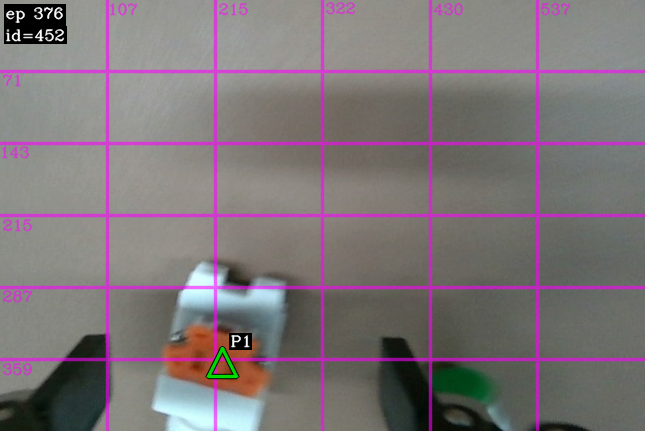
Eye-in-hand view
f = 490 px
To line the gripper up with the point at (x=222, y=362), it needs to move 7 millimeters to the left.
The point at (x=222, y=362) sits 165 millimeters from the camera.
